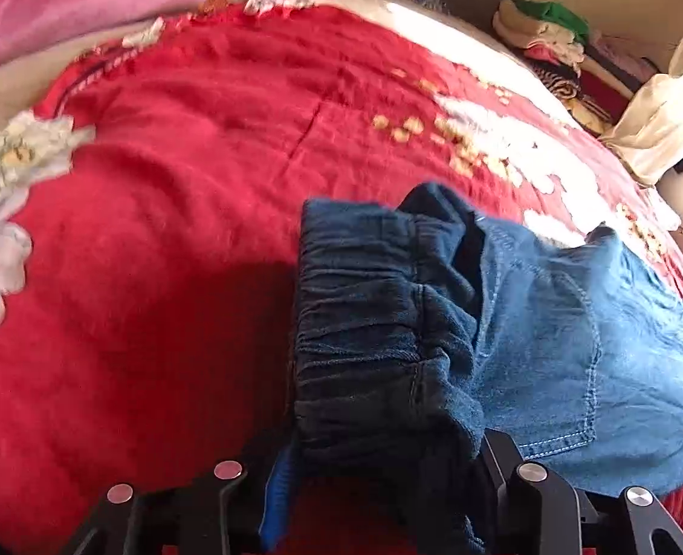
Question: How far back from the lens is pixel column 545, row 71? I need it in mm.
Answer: Around 1334 mm.

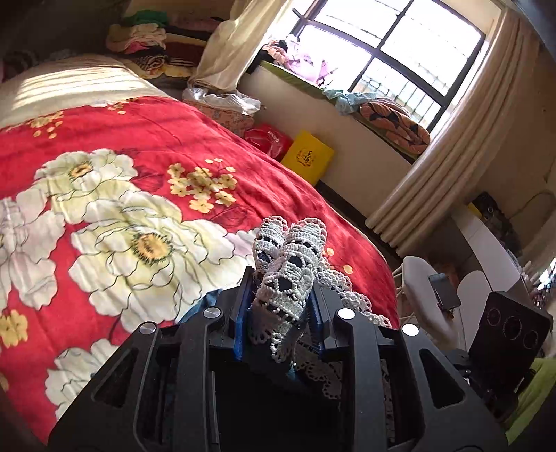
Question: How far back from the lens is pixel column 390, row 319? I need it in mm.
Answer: Around 282 mm.

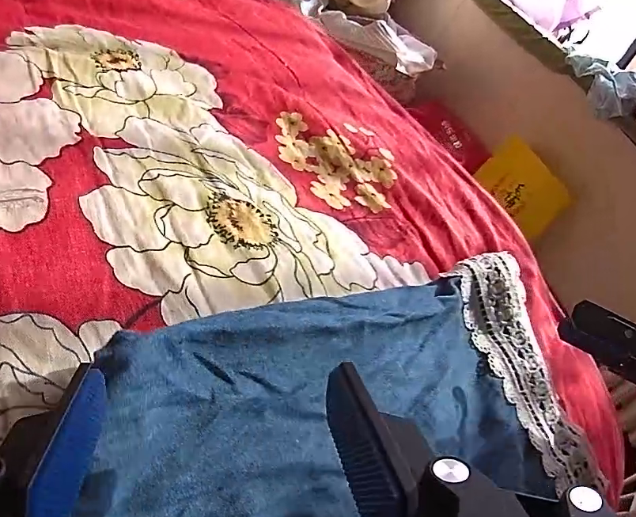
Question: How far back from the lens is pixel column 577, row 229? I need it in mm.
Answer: Around 1419 mm.

